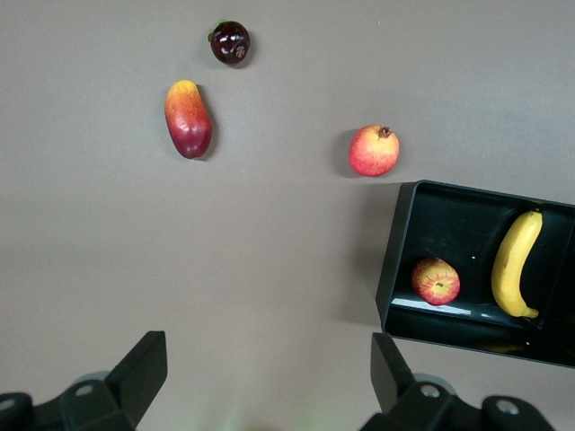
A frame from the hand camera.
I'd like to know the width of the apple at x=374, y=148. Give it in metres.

about 0.074 metres

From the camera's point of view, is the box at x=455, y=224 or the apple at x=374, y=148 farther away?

the box

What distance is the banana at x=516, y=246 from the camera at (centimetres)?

about 56.2 centimetres

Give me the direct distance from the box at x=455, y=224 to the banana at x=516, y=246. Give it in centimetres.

about 9.7 centimetres

